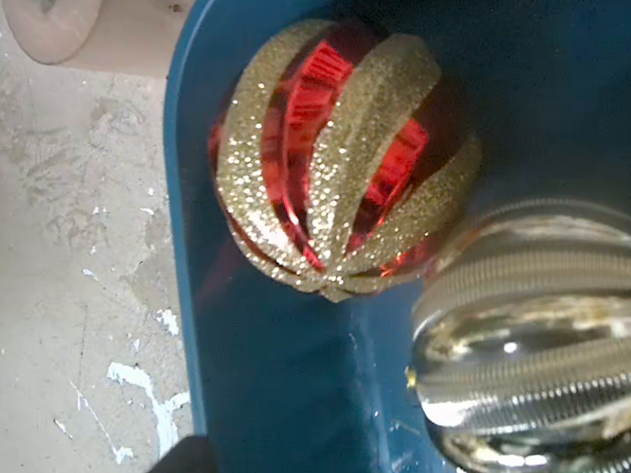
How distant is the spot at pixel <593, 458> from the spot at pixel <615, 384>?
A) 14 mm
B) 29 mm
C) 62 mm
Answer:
A
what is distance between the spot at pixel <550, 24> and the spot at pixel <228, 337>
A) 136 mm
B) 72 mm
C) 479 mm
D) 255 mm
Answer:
A
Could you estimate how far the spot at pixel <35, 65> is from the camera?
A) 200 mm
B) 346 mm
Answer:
B
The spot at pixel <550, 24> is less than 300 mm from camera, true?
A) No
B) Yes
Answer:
B
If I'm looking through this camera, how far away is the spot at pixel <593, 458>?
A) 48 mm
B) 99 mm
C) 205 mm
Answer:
B
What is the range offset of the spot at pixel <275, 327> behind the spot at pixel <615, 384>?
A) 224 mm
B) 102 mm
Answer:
B
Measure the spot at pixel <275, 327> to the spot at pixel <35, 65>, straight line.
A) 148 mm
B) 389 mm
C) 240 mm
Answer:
C
